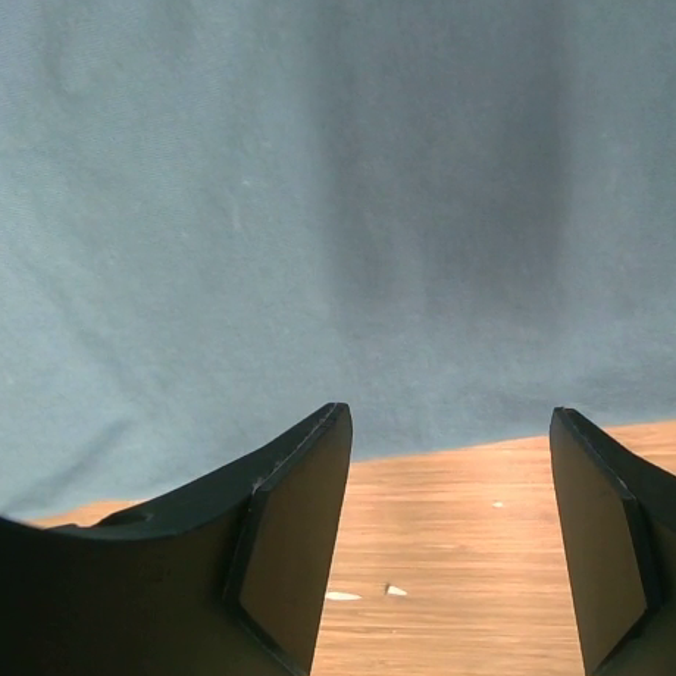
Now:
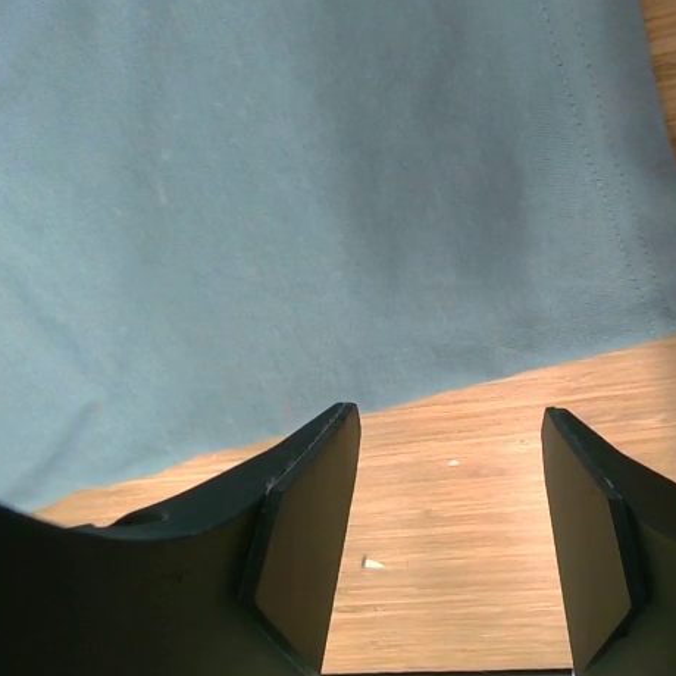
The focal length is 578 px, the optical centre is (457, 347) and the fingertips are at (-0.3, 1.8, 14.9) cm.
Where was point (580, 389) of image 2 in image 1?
[641, 446]
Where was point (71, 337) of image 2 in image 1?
[113, 353]
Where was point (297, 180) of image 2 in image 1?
[388, 221]
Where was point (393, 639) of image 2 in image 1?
[402, 660]
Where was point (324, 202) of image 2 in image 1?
[413, 246]
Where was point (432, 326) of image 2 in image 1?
[504, 377]
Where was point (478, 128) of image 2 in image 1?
[593, 191]
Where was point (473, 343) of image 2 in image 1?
[544, 397]
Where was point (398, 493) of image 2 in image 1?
[434, 528]
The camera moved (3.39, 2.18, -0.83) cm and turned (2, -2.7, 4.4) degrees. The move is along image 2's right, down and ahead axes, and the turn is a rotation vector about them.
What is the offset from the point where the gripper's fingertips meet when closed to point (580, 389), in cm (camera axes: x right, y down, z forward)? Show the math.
Match in image 1: (641, 446)
Lens distortion: small
Without the rotation = (641, 446) rotated by (-2, 2.7, -4.4) degrees = (681, 453)
Disparity in x = 681 - 580 = 101 px
Pixels from centre = 681 - 457 = 224 px
Depth = (focal length × move right - pixels from centre × move ahead) / disparity = (578 × 3.39 - 224 × (-0.83)) / 101 = (1959.42 - (-185.92)) / 101 = 2145.34 / 101 = 21.2 cm
Right of the camera = (x - centre x) × depth / focal length = (580 - 457) × 21.2 / 578 = 4.5 cm
Down from the camera = (y - centre y) × depth / focal length = (389 - 347) × 21.2 / 578 = 1.5 cm
Offset = (right, down, depth) - fingertips = (4.5, 1.5, 21.2) - (-0.3, 1.8, 14.9) = (4.8, -0.3, 6.3) cm
Would the fingertips close on that exact spot? no
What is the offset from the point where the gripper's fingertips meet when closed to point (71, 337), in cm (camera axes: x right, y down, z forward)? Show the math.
Match in image 1: (113, 353)
Lens distortion: small
Without the rotation = (113, 353) rotated by (-2, 2.7, -4.4) degrees = (151, 397)
Disparity in x = 151 - 71 = 80 px
Pixels from centre = 151 - 457 = -306 px
Depth = (focal length × move right - pixels from centre × move ahead) / disparity = (578 × 3.39 - (-306) × (-0.83)) / 80 = (1959.42 - 253.98) / 80 = 1705.44 / 80 = 21.3 cm
Right of the camera ≈ -14.4 cm
Down from the camera ≈ -0.4 cm
Offset = (right, down, depth) - fingertips = (-14.4, -0.4, 21.3) - (-0.3, 1.8, 14.9) = (-14.1, -2.2, 6.4) cm
Would the fingertips close on that exact spot? no
